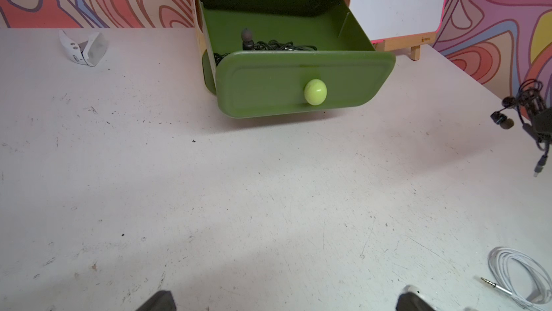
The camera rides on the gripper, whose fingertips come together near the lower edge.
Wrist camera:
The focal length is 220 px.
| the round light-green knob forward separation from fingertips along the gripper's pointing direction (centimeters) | 18 |
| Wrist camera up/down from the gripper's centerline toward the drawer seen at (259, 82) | up |
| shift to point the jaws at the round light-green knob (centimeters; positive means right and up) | [2, 6] |
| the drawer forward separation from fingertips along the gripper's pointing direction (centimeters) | 16 |
